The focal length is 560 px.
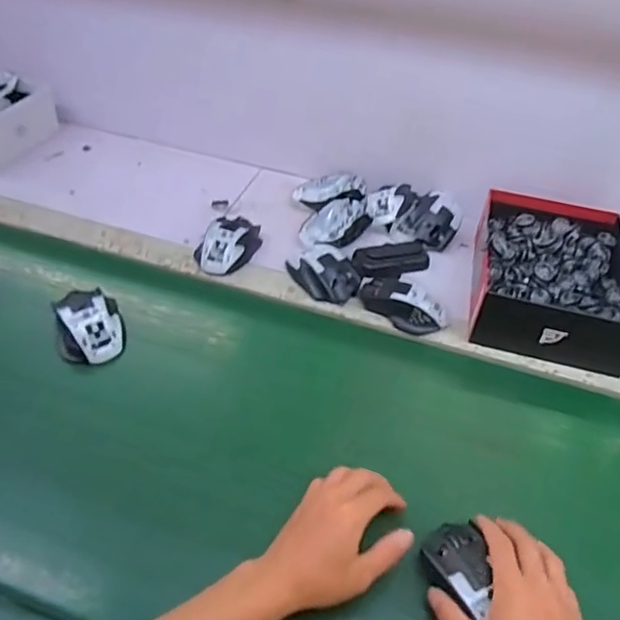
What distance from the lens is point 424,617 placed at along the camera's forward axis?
0.49m

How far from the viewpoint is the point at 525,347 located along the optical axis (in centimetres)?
68.3

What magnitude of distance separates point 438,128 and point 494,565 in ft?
2.92

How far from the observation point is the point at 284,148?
1167mm

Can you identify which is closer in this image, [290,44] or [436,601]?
[436,601]

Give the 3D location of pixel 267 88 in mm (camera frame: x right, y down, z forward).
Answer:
(-86, -450, 1099)

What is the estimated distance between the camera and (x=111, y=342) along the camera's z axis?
2.193 ft

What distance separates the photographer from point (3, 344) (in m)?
0.68

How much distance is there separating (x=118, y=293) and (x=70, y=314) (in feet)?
0.23

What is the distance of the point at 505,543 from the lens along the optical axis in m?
0.50

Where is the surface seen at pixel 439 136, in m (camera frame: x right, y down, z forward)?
(0.272, -0.368, 1.145)

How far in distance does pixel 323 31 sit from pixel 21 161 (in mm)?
604

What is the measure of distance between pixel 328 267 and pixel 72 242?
1.197ft

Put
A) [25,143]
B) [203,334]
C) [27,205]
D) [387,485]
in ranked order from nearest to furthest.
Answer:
[387,485] < [203,334] < [27,205] < [25,143]

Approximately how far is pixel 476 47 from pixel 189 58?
21.88 inches

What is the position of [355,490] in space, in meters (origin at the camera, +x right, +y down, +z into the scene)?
(0.041, 0.156, 0.514)

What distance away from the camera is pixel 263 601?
45.3cm

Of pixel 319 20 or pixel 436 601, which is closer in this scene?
pixel 436 601

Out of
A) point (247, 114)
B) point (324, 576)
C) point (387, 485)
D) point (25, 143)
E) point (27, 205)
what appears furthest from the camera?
point (247, 114)

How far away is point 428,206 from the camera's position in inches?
32.64

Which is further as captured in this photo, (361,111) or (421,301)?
(361,111)

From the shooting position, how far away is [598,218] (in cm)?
76.6

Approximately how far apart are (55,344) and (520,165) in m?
0.90
